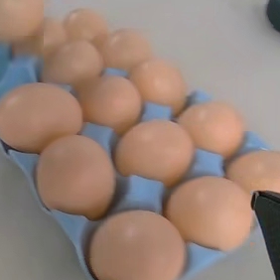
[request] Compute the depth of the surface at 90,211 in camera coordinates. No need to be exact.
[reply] around 19 cm
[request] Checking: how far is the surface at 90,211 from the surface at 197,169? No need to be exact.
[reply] around 7 cm
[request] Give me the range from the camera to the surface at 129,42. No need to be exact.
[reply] around 30 cm
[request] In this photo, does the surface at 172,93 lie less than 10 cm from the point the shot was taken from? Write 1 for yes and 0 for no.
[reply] 0
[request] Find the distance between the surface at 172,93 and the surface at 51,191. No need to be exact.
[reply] around 11 cm
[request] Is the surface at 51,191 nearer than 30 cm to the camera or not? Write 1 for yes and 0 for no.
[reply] 1
